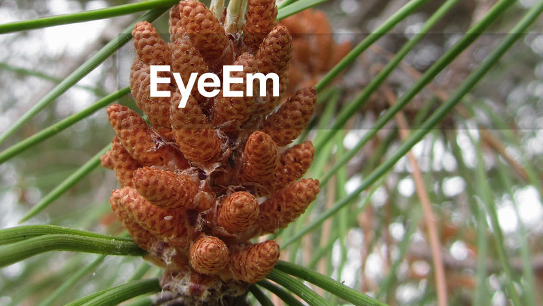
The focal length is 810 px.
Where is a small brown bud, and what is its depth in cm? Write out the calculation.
Location: (150, 101)
Edge pixels: (133, 60), (169, 138)
Size in the image = sqrt((169 - 133)**2 + (138 - 60)**2) = 86 px
Actual size ~ 1.4 cm
Depth = focal length * actual size / size in the image = 810 * 1.4 / 86 = 13.2 cm
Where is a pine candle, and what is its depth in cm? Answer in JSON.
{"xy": [212, 151], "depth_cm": 13.2}
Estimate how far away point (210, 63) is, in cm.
13.4
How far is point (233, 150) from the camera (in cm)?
13.8
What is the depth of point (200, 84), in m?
0.132
